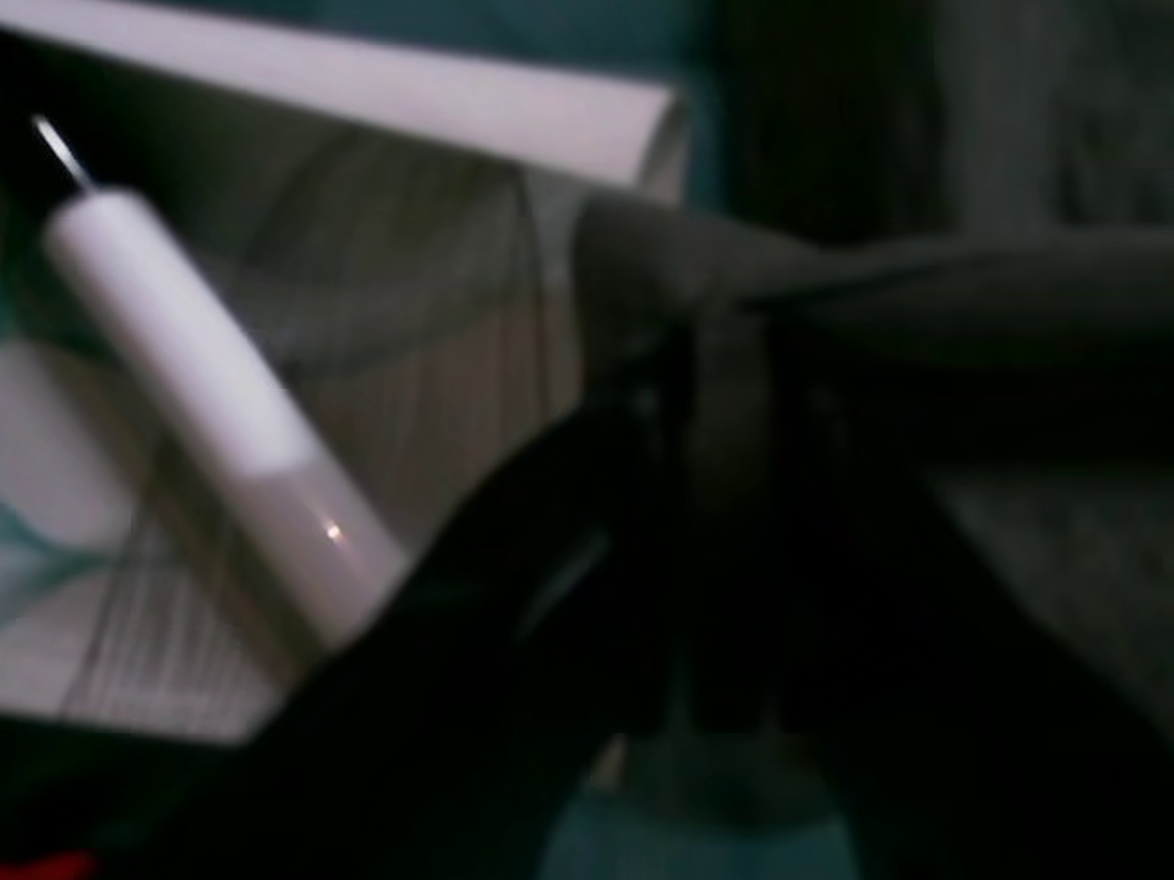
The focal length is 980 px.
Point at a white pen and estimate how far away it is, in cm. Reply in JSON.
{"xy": [221, 393], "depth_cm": 15.0}
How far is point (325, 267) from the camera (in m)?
0.159
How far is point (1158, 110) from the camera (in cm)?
15.9
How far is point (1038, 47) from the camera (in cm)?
15.6
